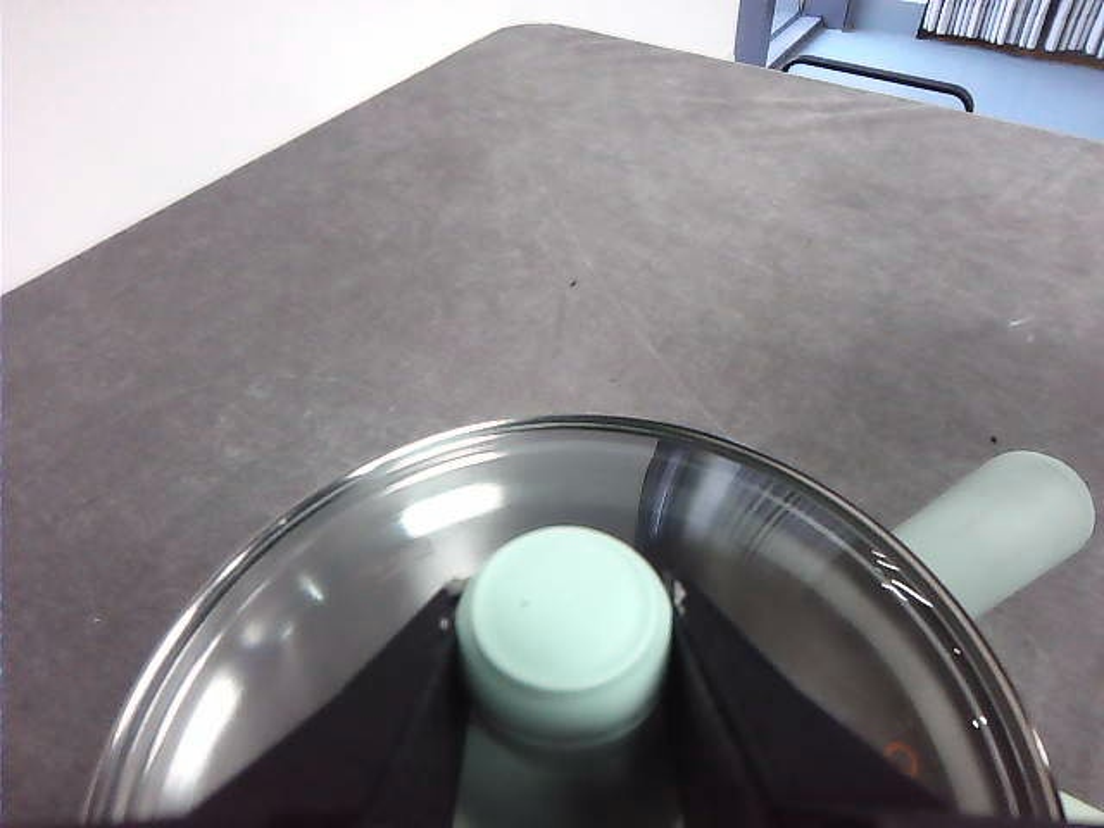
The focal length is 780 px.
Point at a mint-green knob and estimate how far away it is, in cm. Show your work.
Pixel: (564, 613)
Edges: (564, 526), (564, 746)
Apparent size = 746 - 526 = 220 px
Physical size ≈ 2.8 cm
Depth = focal length * physical size / apparent size = 780 * 2.8 / 220 = 9.9 cm
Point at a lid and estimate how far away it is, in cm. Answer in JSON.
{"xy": [818, 585], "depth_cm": 16.0}
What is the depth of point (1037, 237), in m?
0.510
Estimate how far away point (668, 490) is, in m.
0.177
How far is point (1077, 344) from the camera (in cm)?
43.5
